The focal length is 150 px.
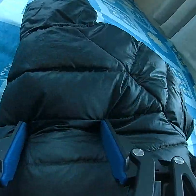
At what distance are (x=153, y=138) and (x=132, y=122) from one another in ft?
0.086

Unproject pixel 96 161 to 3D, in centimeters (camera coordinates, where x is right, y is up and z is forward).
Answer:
(0.1, -4.6, 10.2)

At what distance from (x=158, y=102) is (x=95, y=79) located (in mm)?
70

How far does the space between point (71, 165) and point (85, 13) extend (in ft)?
0.498

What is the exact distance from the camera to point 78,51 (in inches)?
4.81

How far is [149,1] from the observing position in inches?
40.08

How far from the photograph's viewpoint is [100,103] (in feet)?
0.391

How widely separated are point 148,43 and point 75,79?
48.7 centimetres

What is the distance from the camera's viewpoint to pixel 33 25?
0.131m

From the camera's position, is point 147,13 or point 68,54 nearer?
point 68,54

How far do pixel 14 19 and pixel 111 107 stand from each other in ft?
0.639

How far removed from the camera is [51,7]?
5.48 inches

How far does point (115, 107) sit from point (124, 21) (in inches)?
17.90

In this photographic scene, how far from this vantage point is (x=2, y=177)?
0.171 ft

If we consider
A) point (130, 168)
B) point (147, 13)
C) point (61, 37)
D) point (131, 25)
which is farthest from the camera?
point (147, 13)

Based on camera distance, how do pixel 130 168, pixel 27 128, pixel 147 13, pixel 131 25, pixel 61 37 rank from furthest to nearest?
pixel 147 13 → pixel 131 25 → pixel 61 37 → pixel 27 128 → pixel 130 168

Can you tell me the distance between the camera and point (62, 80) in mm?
111

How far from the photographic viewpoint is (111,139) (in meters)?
0.096

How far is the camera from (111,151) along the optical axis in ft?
0.302

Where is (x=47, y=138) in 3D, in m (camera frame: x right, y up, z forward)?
(-0.037, -0.031, 0.103)

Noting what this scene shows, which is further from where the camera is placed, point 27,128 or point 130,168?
point 27,128

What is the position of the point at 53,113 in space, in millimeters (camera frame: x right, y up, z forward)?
(-33, -12, 107)
